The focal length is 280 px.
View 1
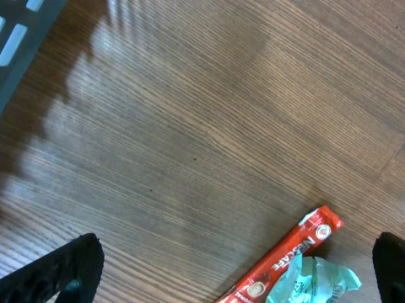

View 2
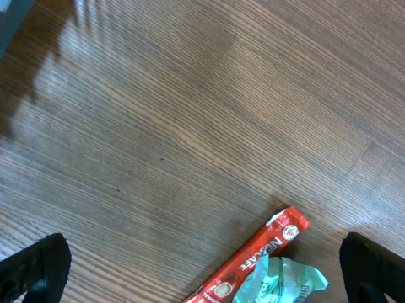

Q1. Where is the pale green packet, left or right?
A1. right

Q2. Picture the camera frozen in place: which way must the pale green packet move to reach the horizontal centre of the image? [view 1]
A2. left

